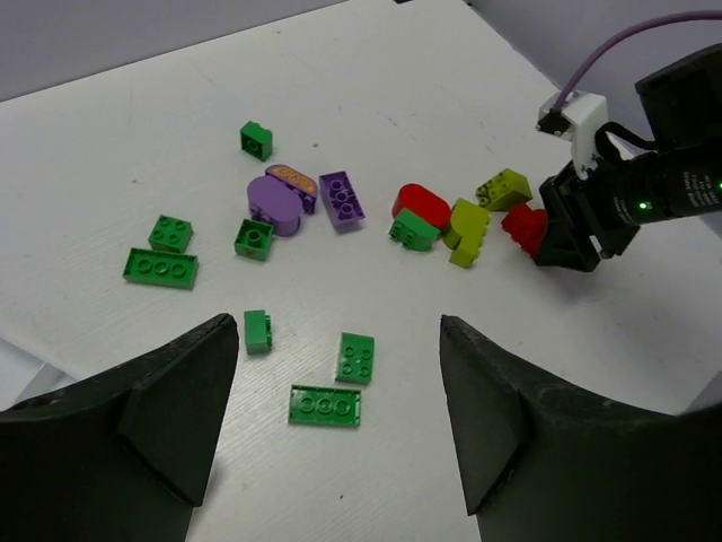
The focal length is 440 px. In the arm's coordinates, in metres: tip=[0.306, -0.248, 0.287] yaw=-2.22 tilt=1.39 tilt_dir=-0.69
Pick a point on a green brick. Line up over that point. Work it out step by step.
Green brick: pixel (314, 405)
Going straight down, the gripper lands at: (290, 442)
Offset right in the image ~ 0.018 m
Offset up in the image ~ 0.030 m
Image right, in the arm's axes = (cos(yaw), sin(yaw)) = (cos(-2.22), sin(-2.22)) = (-0.605, -0.797)
Image up, in the arm's axes = (-sin(yaw), cos(yaw)) = (0.797, -0.605)
Move = offset right * image right + offset up * image up = 0.018 * (-0.605, -0.797) + 0.030 * (0.797, -0.605) = (0.013, -0.032) m
Goal = tip + move = (0.306, -0.248) + (0.013, -0.032) = (0.319, -0.280) m
Distance to move = sqrt(0.013**2 + (-0.032)**2) = 0.035 m
Lined up already (within 0.02 m)? 0.035 >= 0.02, so no
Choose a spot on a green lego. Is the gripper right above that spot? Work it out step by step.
Green lego: pixel (354, 367)
Going straight down, the gripper lands at: (290, 442)
Offset right in the image ~ 0.053 m
Offset up in the image ~ 0.064 m
Image right, in the arm's axes = (cos(yaw), sin(yaw)) = (cos(-2.22), sin(-2.22)) = (-0.605, -0.797)
Image up, in the arm's axes = (-sin(yaw), cos(yaw)) = (0.797, -0.605)
Move = offset right * image right + offset up * image up = 0.053 * (-0.605, -0.797) + 0.064 * (0.797, -0.605) = (0.019, -0.081) m
Goal = tip + move = (0.306, -0.248) + (0.019, -0.081) = (0.325, -0.329) m
Distance to move = sqrt(0.019**2 + (-0.081)**2) = 0.083 m
Lined up (within 0.02 m)? 0.083 >= 0.02, so no
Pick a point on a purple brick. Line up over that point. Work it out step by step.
Purple brick: pixel (342, 203)
Going straight down, the gripper lands at: (290, 442)
Offset right in the image ~ 0.038 m
Offset up in the image ~ 0.242 m
Image right, in the arm's axes = (cos(yaw), sin(yaw)) = (cos(-2.22), sin(-2.22)) = (-0.605, -0.797)
Image up, in the arm's axes = (-sin(yaw), cos(yaw)) = (0.797, -0.605)
Move = offset right * image right + offset up * image up = 0.038 * (-0.605, -0.797) + 0.242 * (0.797, -0.605) = (0.170, -0.177) m
Goal = tip + move = (0.306, -0.248) + (0.170, -0.177) = (0.476, -0.425) m
Distance to move = sqrt(0.170**2 + (-0.177)**2) = 0.245 m
Lined up already (within 0.02 m)? 0.245 >= 0.02, so no
